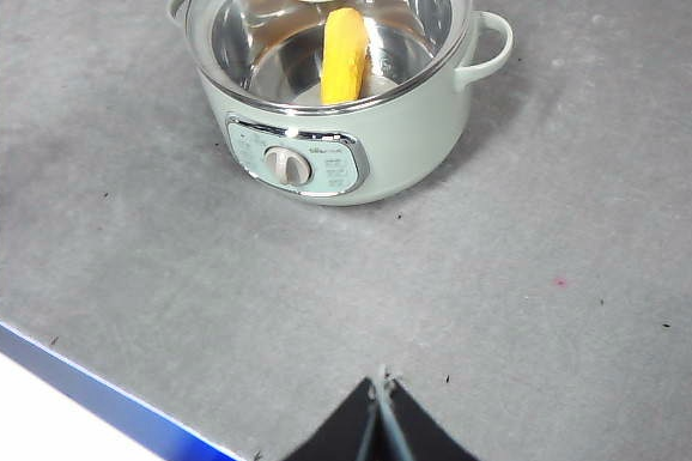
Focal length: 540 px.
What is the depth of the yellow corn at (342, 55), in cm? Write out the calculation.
Physical span ~ 3.8 cm
Edge pixels: (324, 54), (364, 57)
Span in the image = sqrt((364 - 324)**2 + (57 - 54)**2) = 40 px
Depth = focal length * physical span / span in the image = 540 * 3.8 / 40 = 51.3 cm
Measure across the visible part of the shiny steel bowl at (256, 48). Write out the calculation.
Physical span ~ 20.8 cm
Edge pixels: (195, 56), (447, 56)
Span in the image = 447 - 195 = 252 px
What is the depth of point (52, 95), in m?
0.608
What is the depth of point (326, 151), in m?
0.426
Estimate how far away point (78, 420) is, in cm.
44.3
